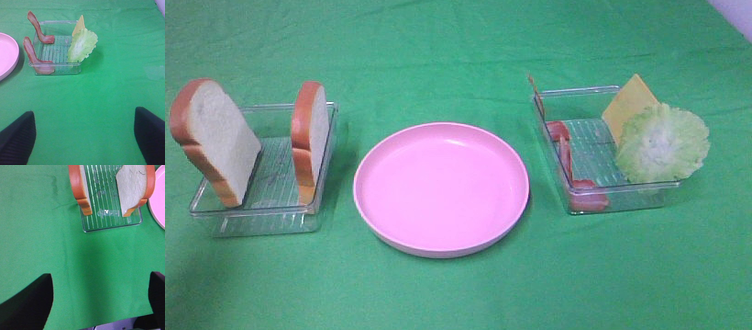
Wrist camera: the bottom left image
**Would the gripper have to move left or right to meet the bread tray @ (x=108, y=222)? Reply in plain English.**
To grasp the bread tray @ (x=108, y=222), the jaws have to slide right.

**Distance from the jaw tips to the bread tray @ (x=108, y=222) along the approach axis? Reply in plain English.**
Along where the gripper points, the separation between its tips and the bread tray @ (x=108, y=222) is 0.30 m.

